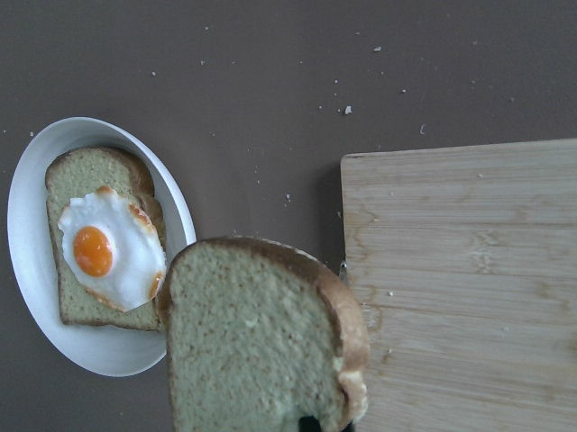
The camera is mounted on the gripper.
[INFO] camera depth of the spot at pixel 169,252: 30.9 cm
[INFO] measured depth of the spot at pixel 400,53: 22.8 cm
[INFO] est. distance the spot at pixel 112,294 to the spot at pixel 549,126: 30.1 cm
